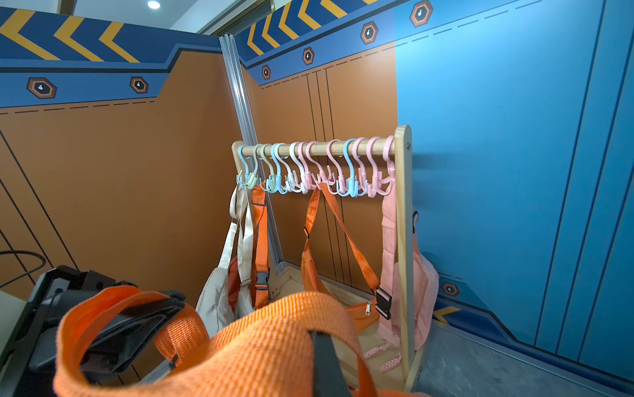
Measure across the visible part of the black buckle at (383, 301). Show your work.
Physical size ≈ 6.4 cm
Edges: (383, 289), (383, 317)
Apparent size = 317 − 289 = 28 px
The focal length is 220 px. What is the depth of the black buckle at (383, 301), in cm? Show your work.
Depth = focal length × physical size ÷ apparent size = 220 × 6.4 ÷ 28 = 50.3 cm
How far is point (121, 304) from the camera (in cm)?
15.1
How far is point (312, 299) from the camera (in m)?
0.096
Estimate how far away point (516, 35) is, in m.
0.414
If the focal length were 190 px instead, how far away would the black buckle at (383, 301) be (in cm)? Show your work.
Depth = focal length × physical size ÷ apparent size = 190 × 6.4 ÷ 28 = 43.4 cm
